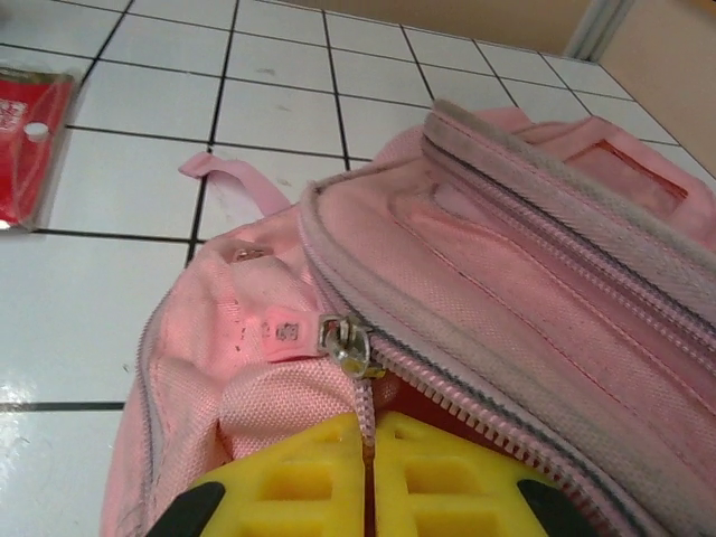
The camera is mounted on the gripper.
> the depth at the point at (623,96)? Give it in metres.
Approx. 0.57 metres
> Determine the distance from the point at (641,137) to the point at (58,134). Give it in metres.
Approx. 0.56 metres
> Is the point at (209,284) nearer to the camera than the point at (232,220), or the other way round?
The point at (209,284)
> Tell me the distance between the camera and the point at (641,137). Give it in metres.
Approx. 0.49 metres
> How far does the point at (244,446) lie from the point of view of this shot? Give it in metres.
Approx. 0.10 metres
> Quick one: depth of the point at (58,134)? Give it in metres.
Approx. 0.28 metres
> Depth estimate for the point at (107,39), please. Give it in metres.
Approx. 0.38 metres
